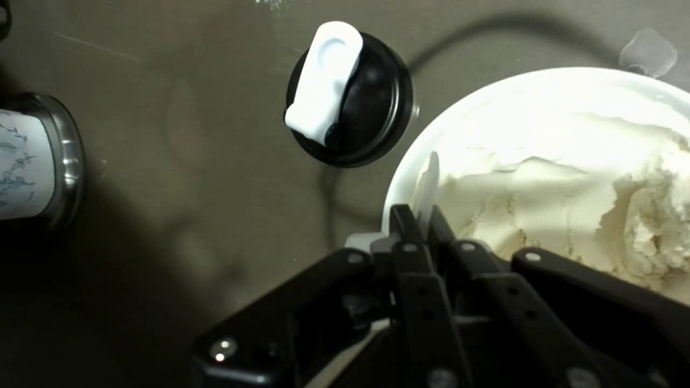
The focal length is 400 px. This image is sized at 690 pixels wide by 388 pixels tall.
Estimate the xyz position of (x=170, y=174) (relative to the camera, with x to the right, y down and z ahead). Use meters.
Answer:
(-0.176, -0.020, 0.393)

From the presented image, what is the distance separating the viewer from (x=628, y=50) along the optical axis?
0.217 m

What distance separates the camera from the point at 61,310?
1.612ft

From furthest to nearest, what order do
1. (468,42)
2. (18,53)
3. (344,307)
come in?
(18,53) > (468,42) > (344,307)

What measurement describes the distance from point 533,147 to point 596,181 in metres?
0.041

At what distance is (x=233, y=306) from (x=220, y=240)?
0.203 ft

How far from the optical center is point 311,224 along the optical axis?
0.319m

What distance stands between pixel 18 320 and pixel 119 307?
0.211m

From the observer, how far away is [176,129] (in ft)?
1.264

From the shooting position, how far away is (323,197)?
31.3 cm

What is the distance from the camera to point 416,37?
0.886 feet

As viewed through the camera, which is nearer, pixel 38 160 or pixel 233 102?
pixel 233 102

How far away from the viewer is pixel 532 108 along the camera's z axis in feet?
0.760

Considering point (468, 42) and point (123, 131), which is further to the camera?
point (123, 131)

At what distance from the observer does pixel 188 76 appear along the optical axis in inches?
14.68

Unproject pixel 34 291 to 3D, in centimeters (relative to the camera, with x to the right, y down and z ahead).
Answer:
(-40.8, 12.6, 51.5)

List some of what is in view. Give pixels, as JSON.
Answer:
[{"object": "scoop", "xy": [429, 180]}]

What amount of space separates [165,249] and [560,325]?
0.393 meters
